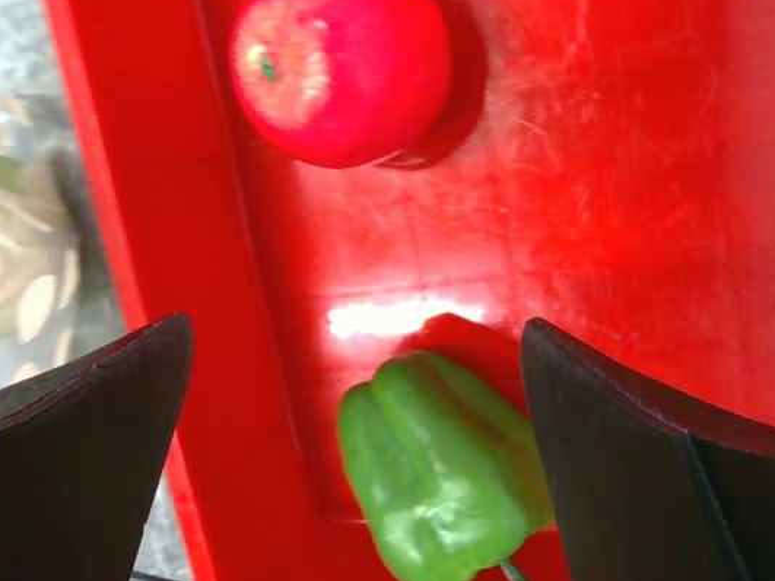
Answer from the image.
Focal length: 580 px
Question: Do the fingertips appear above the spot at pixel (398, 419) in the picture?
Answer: Yes

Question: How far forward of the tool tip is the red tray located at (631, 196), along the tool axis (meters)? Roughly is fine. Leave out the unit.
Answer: 0.08

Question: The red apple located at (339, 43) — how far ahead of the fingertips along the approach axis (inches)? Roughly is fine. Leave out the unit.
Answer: 3

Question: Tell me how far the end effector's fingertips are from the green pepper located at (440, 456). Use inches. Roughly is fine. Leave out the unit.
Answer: 3

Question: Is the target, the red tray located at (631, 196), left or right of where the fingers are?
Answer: right

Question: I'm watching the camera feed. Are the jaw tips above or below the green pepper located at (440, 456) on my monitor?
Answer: Above

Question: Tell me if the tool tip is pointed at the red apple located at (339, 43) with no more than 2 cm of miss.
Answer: No

